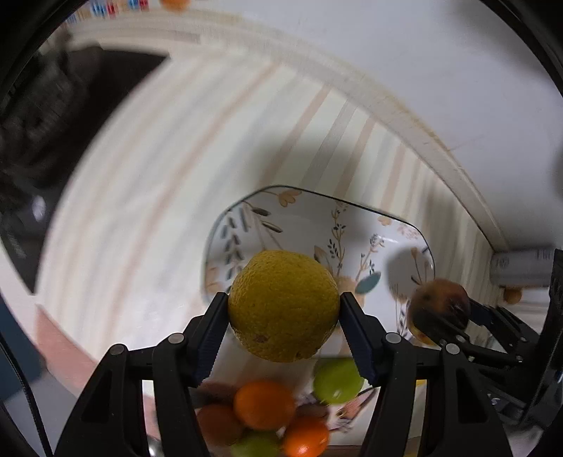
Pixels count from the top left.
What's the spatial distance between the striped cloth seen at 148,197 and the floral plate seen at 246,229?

roughly 11.2 centimetres

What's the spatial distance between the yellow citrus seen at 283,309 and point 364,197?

roughly 19.7 centimetres

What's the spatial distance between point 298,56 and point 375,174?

roughly 19.6 centimetres

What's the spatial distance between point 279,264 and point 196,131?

roughly 18.9 centimetres

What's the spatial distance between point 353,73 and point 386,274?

roughly 26.3 centimetres

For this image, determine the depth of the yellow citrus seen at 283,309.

roughly 9.3 centimetres

